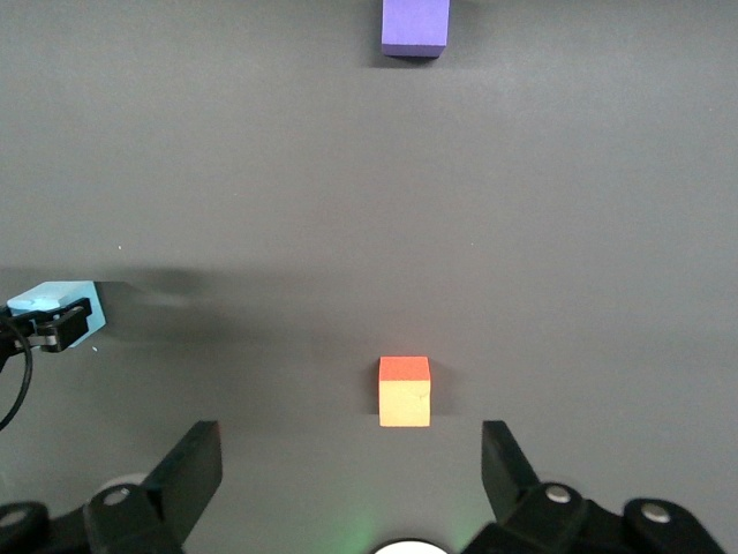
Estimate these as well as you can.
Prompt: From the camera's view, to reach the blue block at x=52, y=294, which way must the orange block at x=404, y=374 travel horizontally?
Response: Left.

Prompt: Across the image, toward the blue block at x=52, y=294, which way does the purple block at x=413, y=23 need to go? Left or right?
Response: Left.

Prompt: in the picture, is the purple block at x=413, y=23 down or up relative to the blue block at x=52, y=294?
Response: Up.

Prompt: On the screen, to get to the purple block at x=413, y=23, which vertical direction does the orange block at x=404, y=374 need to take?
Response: Up.

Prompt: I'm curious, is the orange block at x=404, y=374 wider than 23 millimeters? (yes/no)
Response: Yes.

